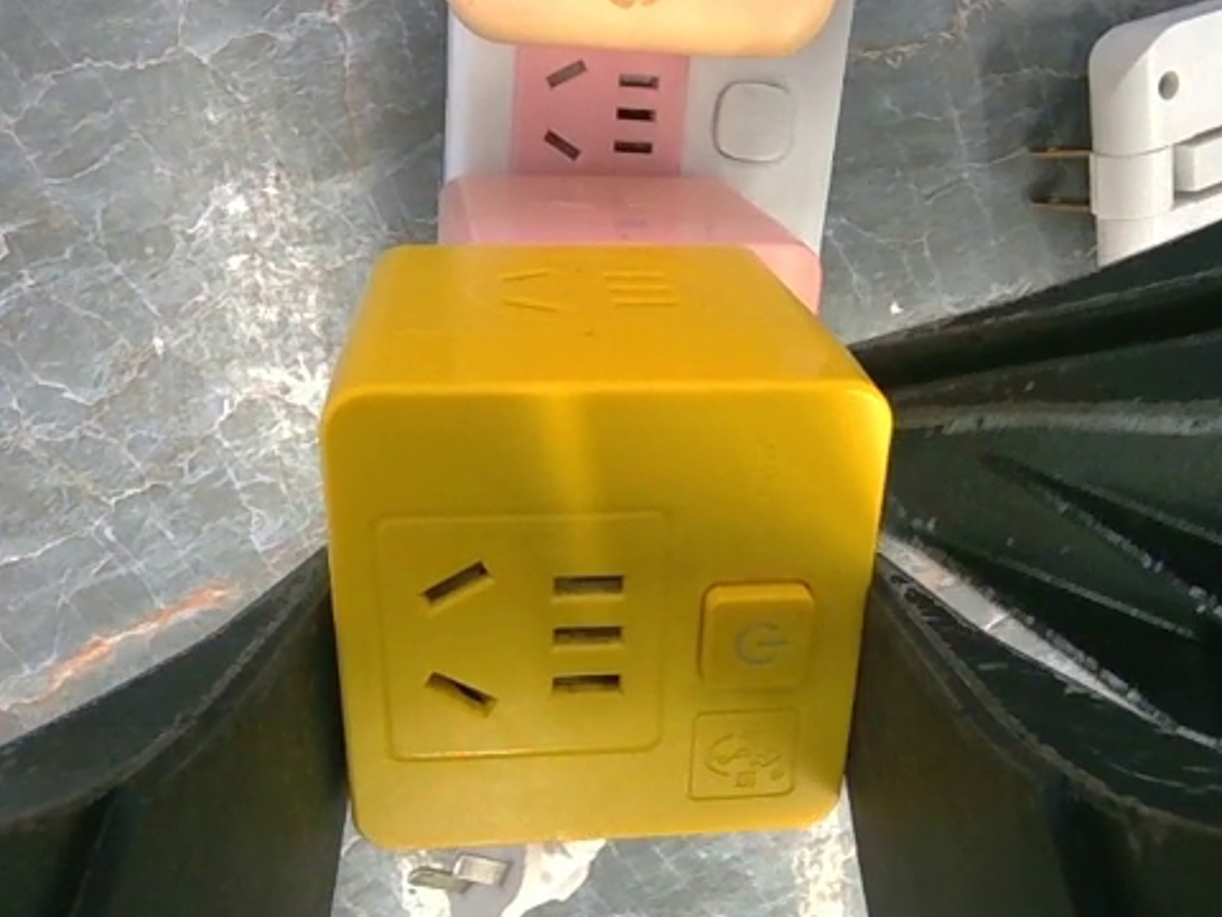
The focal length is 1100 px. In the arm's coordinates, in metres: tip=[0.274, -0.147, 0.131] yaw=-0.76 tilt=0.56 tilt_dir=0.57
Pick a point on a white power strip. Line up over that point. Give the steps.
White power strip: pixel (759, 143)
Where the gripper would land: (601, 565)
Offset right in the picture ≈ 0.045 m
Offset up in the picture ≈ 0.047 m
Picture right, in the arm's axes = (cos(yaw), sin(yaw)) = (cos(-0.76), sin(-0.76)) = (0.725, -0.689)
Picture up, in the arm's axes = (-sin(yaw), cos(yaw)) = (0.689, 0.725)
Move = offset right * picture right + offset up * picture up = 0.045 * (0.725, -0.689) + 0.047 * (0.689, 0.725) = (0.065, 0.003) m
New position = tip + move = (0.274, -0.147) + (0.065, 0.003) = (0.339, -0.144) m
Length of the move = sqrt(0.065^2 + 0.003^2) = 0.065 m
Lined up to begin with (within 0.02 m)? 0.065 >= 0.02, so no
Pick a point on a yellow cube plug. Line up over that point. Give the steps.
Yellow cube plug: pixel (609, 424)
Where the gripper would land: (601, 565)
Offset right in the picture ≈ -0.003 m
Offset up in the picture ≈ 0.030 m
Picture right, in the arm's axes = (cos(yaw), sin(yaw)) = (cos(-0.76), sin(-0.76)) = (0.725, -0.689)
Picture up, in the arm's axes = (-sin(yaw), cos(yaw)) = (0.689, 0.725)
Move = offset right * picture right + offset up * picture up = -0.003 * (0.725, -0.689) + 0.030 * (0.689, 0.725) = (0.018, 0.024) m
New position = tip + move = (0.274, -0.147) + (0.018, 0.024) = (0.292, -0.123) m
Length of the move = sqrt(0.018^2 + 0.024^2) = 0.030 m
Lined up to begin with (within 0.02 m)? 0.030 >= 0.02, so no
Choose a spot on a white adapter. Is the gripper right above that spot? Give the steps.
White adapter: pixel (1202, 75)
Where the gripper would land: (601, 565)
Offset right in the picture ≈ 0.144 m
Offset up in the picture ≈ 0.060 m
Picture right, in the arm's axes = (cos(yaw), sin(yaw)) = (cos(-0.76), sin(-0.76)) = (0.725, -0.689)
Picture up, in the arm's axes = (-sin(yaw), cos(yaw)) = (0.689, 0.725)
Move = offset right * picture right + offset up * picture up = 0.144 * (0.725, -0.689) + 0.060 * (0.689, 0.725) = (0.146, -0.056) m
New position = tip + move = (0.274, -0.147) + (0.146, -0.056) = (0.420, -0.203) m
Length of the move = sqrt(0.146^2 + (-0.056)^2) = 0.156 m
Lined up (within 0.02 m)? 0.156 >= 0.02, so no
